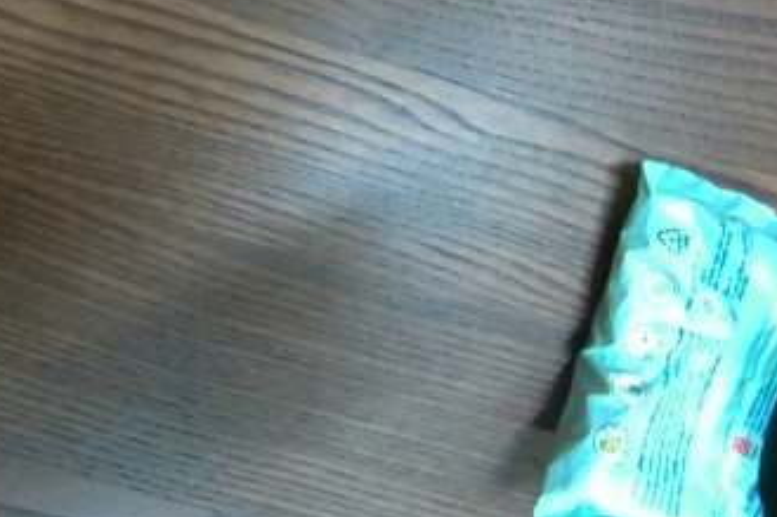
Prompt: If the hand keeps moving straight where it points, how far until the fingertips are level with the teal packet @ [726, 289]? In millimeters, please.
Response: Approximately 135 millimeters.

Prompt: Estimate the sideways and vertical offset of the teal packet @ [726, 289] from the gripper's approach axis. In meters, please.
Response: 0.12 meters to the right, then 0.07 meters down.

